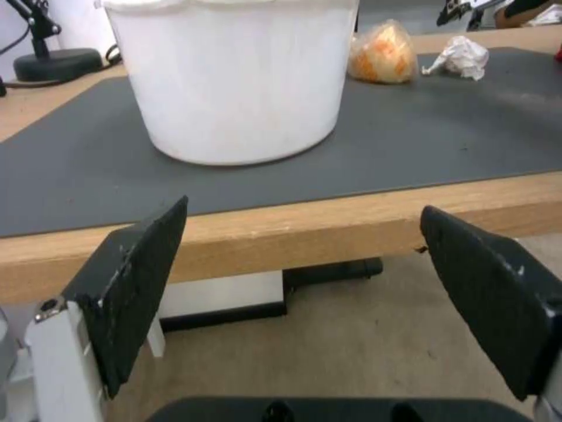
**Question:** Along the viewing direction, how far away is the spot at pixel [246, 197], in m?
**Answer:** 0.202

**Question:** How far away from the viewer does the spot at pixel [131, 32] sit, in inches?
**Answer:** 7.6

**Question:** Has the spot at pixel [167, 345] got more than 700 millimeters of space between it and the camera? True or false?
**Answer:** true

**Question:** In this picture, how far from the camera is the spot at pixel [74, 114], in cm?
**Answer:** 36.8

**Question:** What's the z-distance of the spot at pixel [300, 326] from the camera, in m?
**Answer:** 1.101

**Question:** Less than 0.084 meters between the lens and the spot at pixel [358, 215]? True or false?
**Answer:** false

